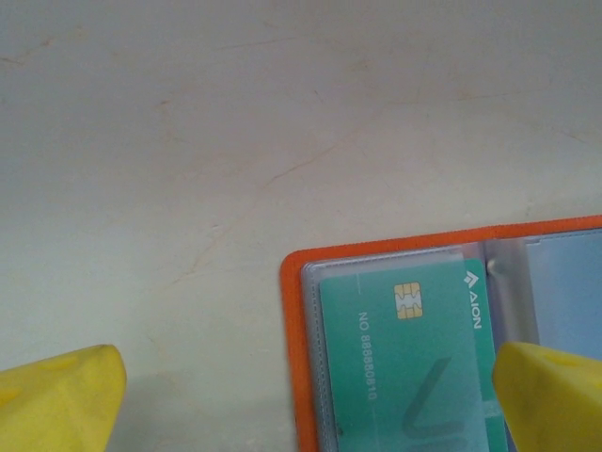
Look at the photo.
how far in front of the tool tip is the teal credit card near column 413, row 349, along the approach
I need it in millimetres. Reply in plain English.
The fingertips would come level with the teal credit card near column 413, row 349 after a forward move of 18 mm.

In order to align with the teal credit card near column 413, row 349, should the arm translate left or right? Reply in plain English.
To reach the teal credit card near column 413, row 349, the hand has to go right.

